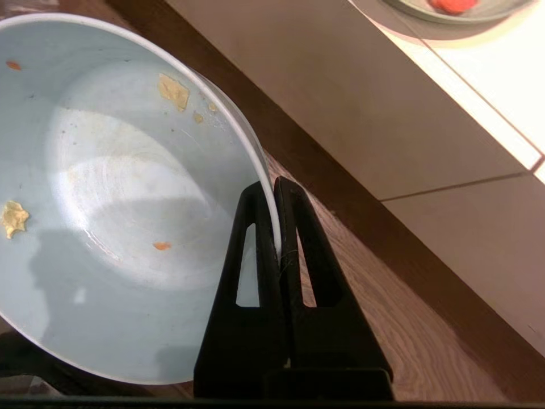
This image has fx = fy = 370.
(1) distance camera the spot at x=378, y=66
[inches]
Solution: It's roughly 13.7 inches from the lens.
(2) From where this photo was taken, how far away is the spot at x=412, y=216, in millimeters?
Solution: Roughly 575 millimeters.
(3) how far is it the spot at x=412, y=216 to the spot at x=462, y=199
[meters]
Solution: Looks like 0.146 meters.
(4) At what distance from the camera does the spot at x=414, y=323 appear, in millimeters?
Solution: Approximately 730 millimeters.
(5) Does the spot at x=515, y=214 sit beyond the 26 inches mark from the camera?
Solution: No
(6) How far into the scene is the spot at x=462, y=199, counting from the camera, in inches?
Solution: It's roughly 17.0 inches from the lens.
